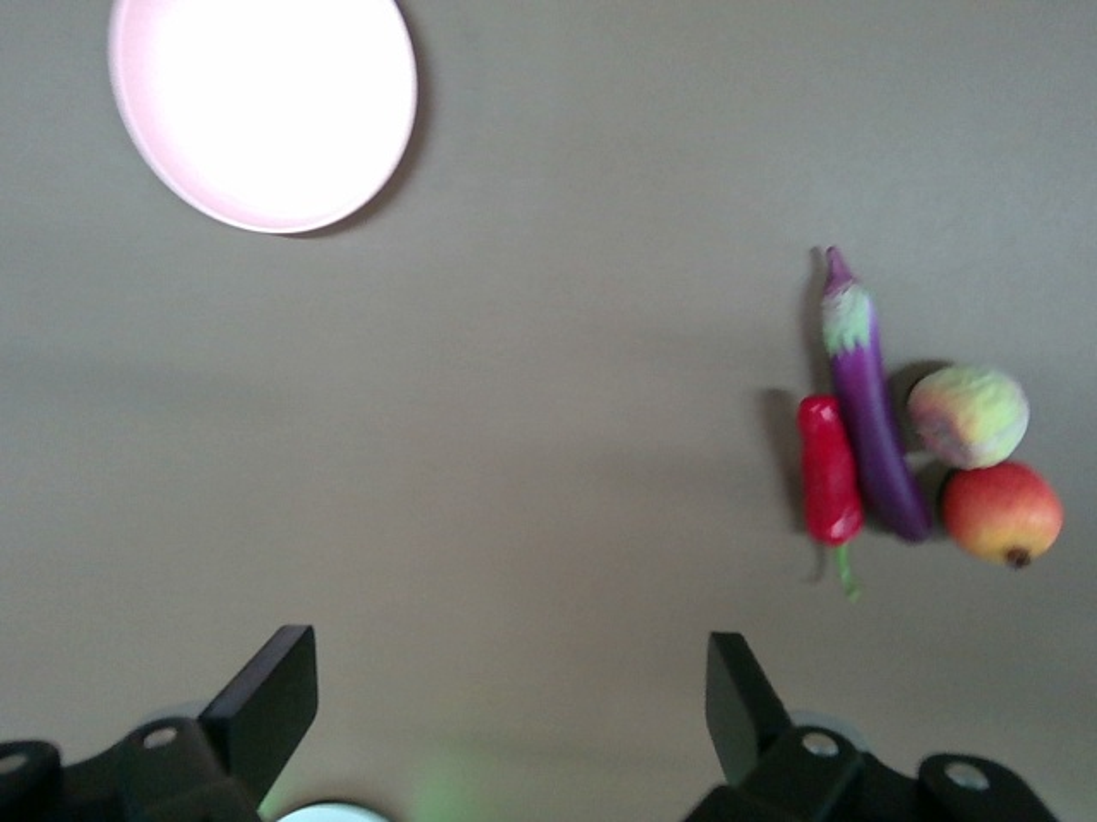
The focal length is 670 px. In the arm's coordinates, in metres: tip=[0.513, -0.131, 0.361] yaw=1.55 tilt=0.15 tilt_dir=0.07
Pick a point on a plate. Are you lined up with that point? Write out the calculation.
Plate: at (268, 110)
Spot straight below the gripper: (534, 389)
Error right in the image ≈ -0.178 m
Error up in the image ≈ 0.206 m
Image right, in the arm's axes = (cos(yaw), sin(yaw)) = (cos(1.55), sin(1.55)) = (0.021, 1.000)
Image up, in the arm's axes = (-sin(yaw), cos(yaw)) = (-1.000, 0.021)
Move = error right * image right + error up * image up = -0.178 * (0.021, 1.000) + 0.206 * (-1.000, 0.021) = (-0.210, -0.174) m
Target = tip + move = (0.513, -0.131) + (-0.210, -0.174) = (0.303, -0.305) m
Length of the move = sqrt((-0.210)^2 + (-0.174)^2) = 0.273 m
Lined up (within 0.02 m)? 0.273 >= 0.02, so no
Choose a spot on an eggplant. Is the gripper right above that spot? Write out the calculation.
Eggplant: at (888, 488)
Spot straight below the gripper: (534, 389)
Error right in the image ≈ 0.273 m
Error up in the image ≈ -0.078 m
Image right, in the arm's axes = (cos(yaw), sin(yaw)) = (cos(1.55), sin(1.55)) = (0.021, 1.000)
Image up, in the arm's axes = (-sin(yaw), cos(yaw)) = (-1.000, 0.021)
Move = error right * image right + error up * image up = 0.273 * (0.021, 1.000) + (-0.078) * (-1.000, 0.021) = (0.084, 0.271) m
Target = tip + move = (0.513, -0.131) + (0.084, 0.271) = (0.597, 0.140) m
Length of the move = sqrt(0.084^2 + 0.271^2) = 0.284 m
Lined up (within 0.02 m)? 0.284 >= 0.02, so no
